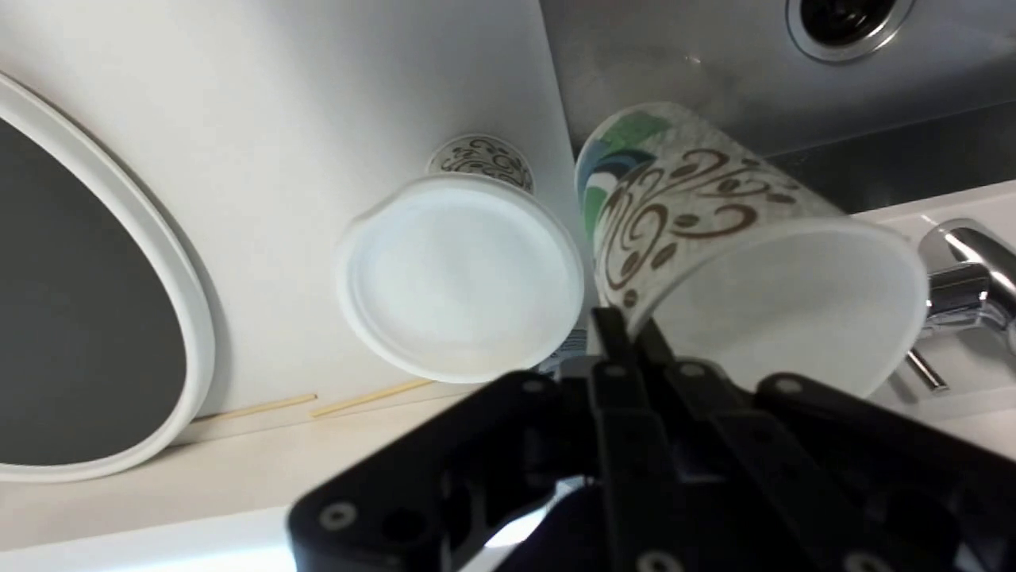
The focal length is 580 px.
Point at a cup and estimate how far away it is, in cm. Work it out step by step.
Pixel: (778, 287)
Edge pixels: (576, 172), (899, 363)
Apparent size = sqrt((899 - 576)^2 + (363 - 172)^2) = 375 px
True size ≈ 12.8 cm
Distance = focal length * true size / apparent size = 580 * 12.8 / 375 = 19.8 cm
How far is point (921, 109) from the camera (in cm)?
60.3
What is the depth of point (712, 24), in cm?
55.7
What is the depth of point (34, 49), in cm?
39.5
